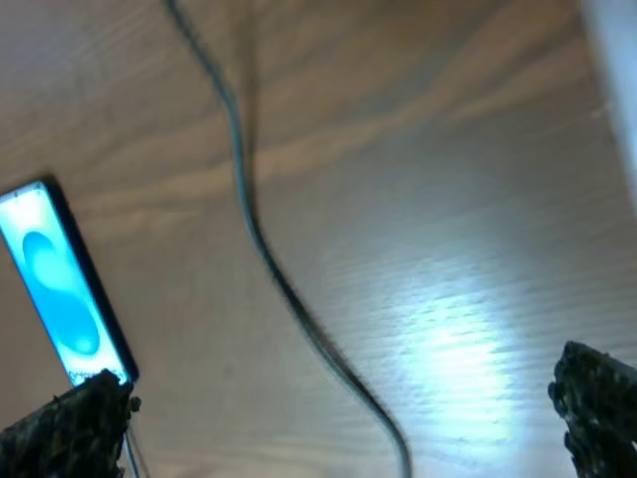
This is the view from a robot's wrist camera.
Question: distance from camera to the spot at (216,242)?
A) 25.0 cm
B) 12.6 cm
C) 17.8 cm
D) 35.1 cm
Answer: A) 25.0 cm

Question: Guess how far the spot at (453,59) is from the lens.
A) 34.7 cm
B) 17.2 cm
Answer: B) 17.2 cm

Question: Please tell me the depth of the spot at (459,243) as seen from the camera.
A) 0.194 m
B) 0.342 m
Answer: A) 0.194 m

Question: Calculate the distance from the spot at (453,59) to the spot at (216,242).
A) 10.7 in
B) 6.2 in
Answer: B) 6.2 in

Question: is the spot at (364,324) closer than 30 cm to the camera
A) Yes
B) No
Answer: A) Yes

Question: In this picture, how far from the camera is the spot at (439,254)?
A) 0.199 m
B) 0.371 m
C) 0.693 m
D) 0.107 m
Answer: A) 0.199 m

